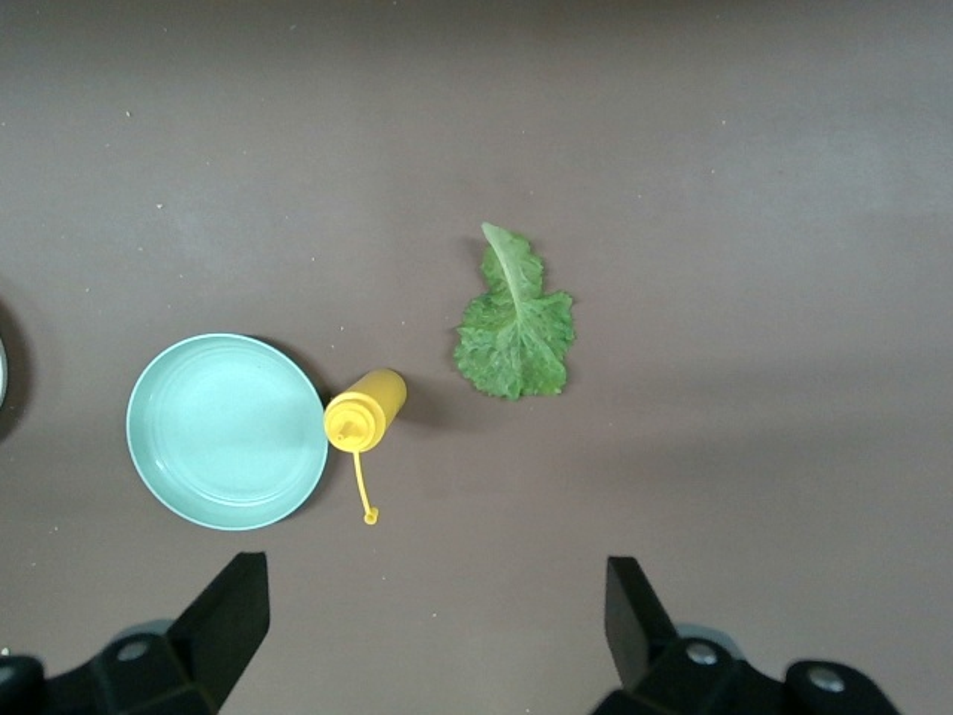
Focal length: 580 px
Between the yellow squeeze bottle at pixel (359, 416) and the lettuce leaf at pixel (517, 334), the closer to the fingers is the yellow squeeze bottle.
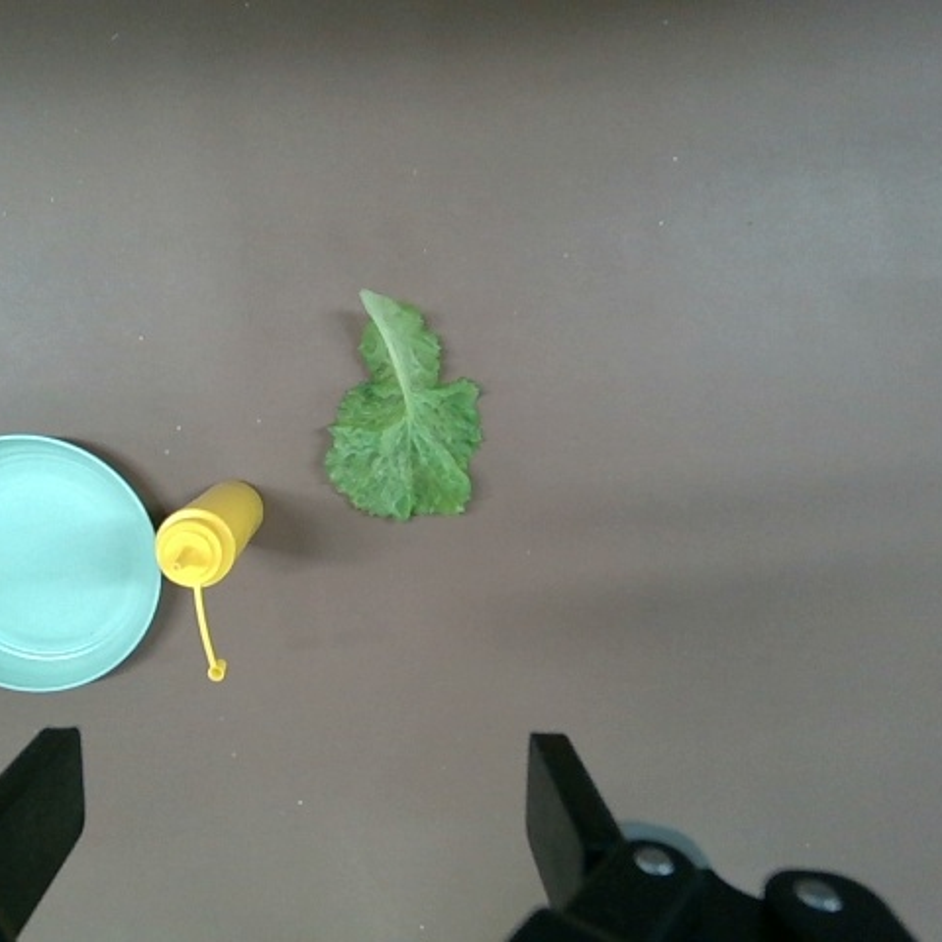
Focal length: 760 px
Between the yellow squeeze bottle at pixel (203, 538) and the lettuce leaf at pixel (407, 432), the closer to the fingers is the yellow squeeze bottle.
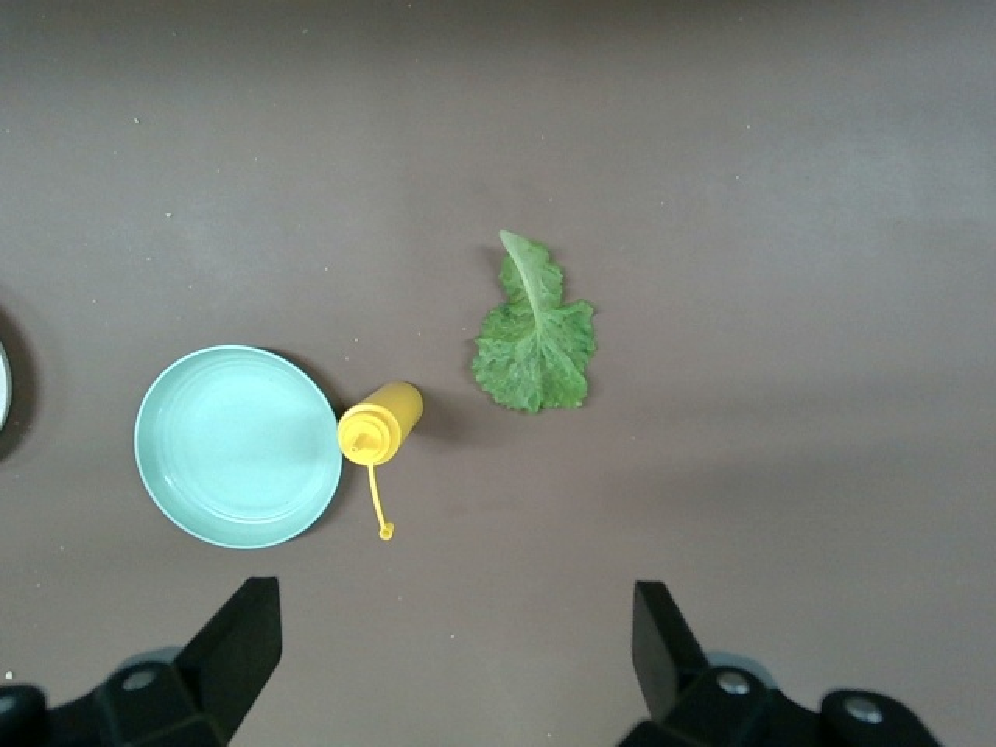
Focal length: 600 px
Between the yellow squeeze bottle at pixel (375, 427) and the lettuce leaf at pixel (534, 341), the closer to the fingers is the yellow squeeze bottle.
